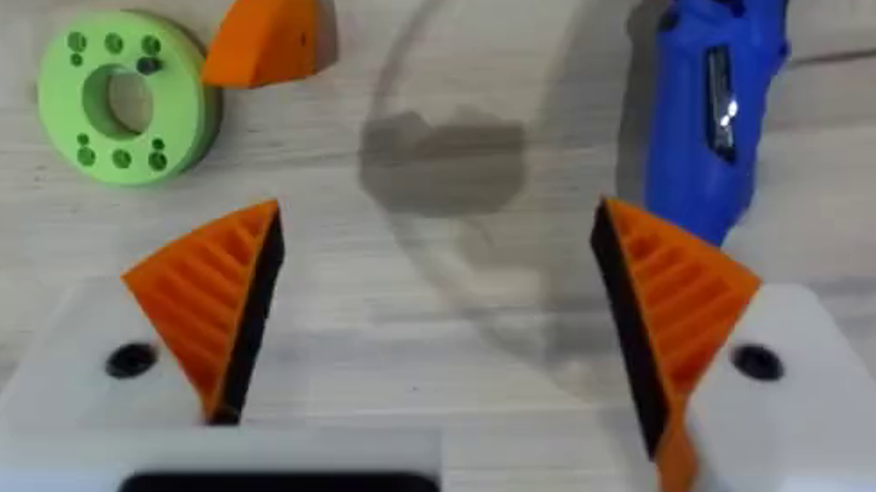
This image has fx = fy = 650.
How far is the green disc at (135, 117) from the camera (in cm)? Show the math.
Real span ≈ 8.6 cm
Edges: (87, 17), (164, 177)
Span in pixels = √((164 − 87)² + (177 − 17)²) = 178 px
Distance = focal length × real span / span in pixels = 650 × 8.6 / 178 = 31.4 cm
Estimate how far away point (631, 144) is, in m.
0.325
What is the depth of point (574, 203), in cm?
33.4
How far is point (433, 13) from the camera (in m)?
0.322
